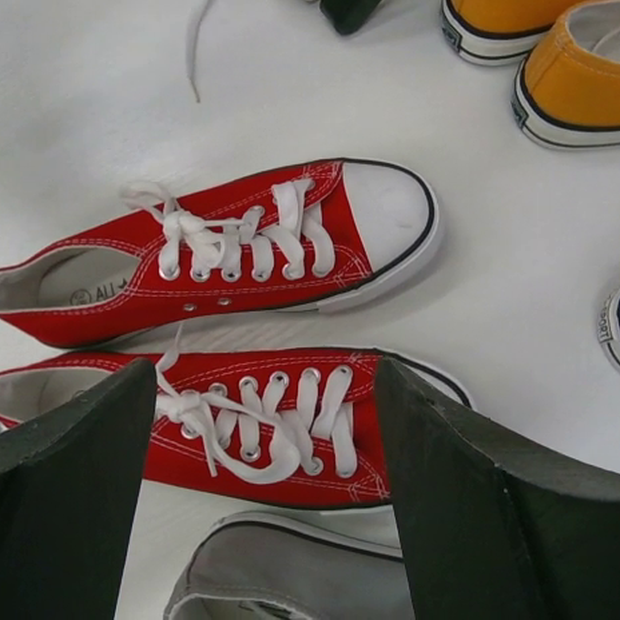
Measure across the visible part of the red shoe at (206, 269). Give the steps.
Real size: about 7.0 cm
Edge pixels: (194, 194), (214, 313)
Apparent size = sqrt((214 - 194)^2 + (313 - 194)^2) = 121 px
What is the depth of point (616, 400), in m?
0.291
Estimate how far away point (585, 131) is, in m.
0.299
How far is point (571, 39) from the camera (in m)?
0.260
